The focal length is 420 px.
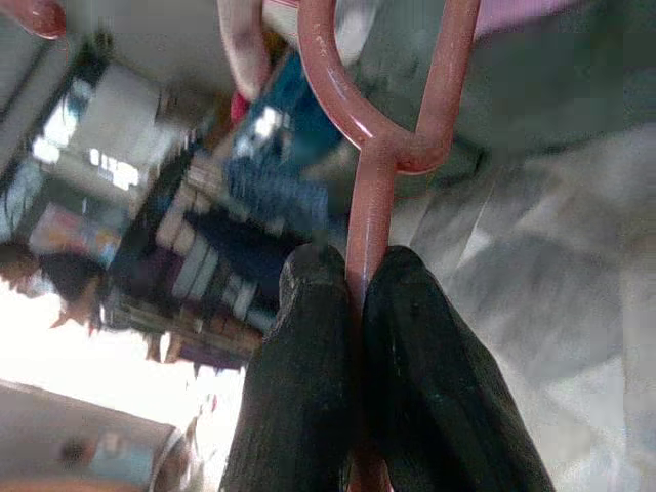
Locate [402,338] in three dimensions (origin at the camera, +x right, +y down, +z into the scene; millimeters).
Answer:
(11, 14, 64)

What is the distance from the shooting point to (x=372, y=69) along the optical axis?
3.331ft

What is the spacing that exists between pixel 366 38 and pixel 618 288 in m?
0.791

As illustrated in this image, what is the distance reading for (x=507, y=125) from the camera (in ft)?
3.302

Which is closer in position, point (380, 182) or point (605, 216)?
point (380, 182)

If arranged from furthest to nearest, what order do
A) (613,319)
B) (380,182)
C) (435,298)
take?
(613,319) > (380,182) > (435,298)

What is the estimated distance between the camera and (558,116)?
0.907 meters

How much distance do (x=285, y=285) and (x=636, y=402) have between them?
85.9cm

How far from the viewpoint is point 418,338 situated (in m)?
0.063

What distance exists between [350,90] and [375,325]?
0.057 metres

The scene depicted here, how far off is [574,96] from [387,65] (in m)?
0.402

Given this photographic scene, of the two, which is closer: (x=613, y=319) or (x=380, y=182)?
(x=380, y=182)

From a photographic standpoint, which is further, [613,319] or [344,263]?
[613,319]

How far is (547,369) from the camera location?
2.799 ft

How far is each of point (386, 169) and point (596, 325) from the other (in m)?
0.902

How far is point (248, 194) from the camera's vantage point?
37.16 inches

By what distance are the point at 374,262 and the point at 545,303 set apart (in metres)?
0.966

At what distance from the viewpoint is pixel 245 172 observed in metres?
0.953

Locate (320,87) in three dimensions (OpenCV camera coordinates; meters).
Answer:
(-0.003, -0.039, 0.103)

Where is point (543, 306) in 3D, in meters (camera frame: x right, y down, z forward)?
(0.469, 0.137, 0.920)

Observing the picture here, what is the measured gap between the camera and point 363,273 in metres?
0.084

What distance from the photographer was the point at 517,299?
3.244ft

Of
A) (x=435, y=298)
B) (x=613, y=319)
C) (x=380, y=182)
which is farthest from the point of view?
(x=613, y=319)
